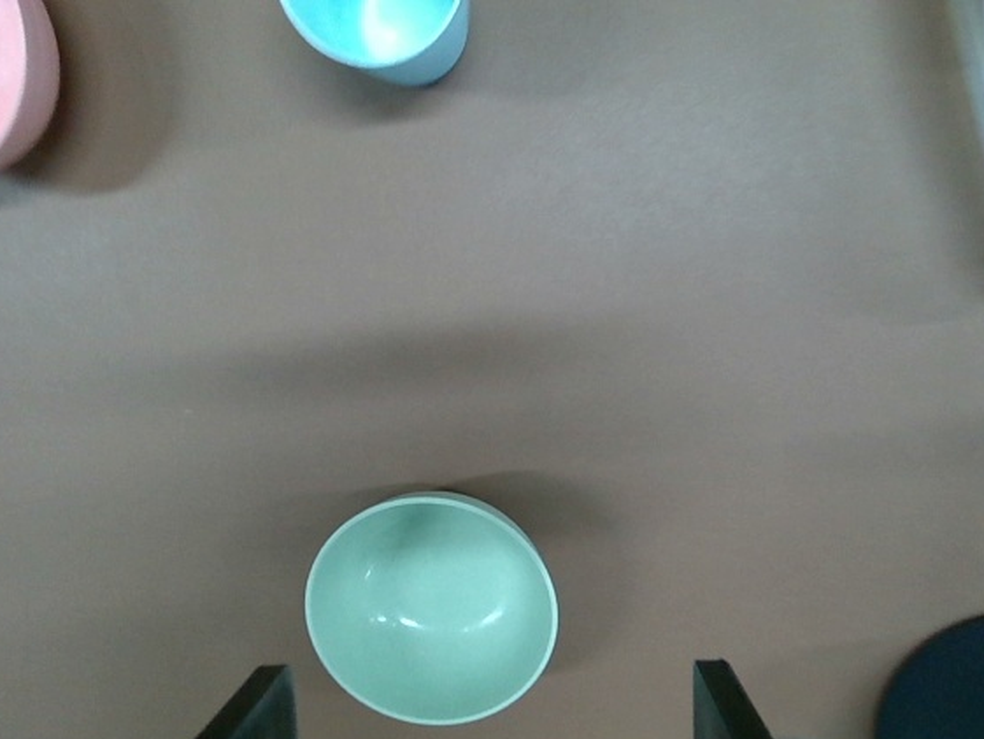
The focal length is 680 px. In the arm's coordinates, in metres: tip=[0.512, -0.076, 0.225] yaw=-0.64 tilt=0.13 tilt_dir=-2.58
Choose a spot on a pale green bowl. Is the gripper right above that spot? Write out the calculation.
Pale green bowl: pixel (428, 588)
Spot straight below the gripper: (536, 433)
Gap right in the image ≈ -0.065 m
Gap up in the image ≈ -0.093 m
Image right, in the arm's axes = (cos(yaw), sin(yaw)) = (cos(-0.64), sin(-0.64)) = (0.802, -0.597)
Image up, in the arm's axes = (-sin(yaw), cos(yaw)) = (0.597, 0.802)
Move = gap right × image right + gap up × image up = -0.065 × (0.802, -0.597) + (-0.093) × (0.597, 0.802) = (-0.108, -0.036) m
New position = tip + move = (0.512, -0.076) + (-0.108, -0.036) = (0.404, -0.112) m
Length of the move = √((-0.108)² + (-0.036)²) = 0.114 m
Lined up (within 0.02 m)? 0.114 ≥ 0.02, so no
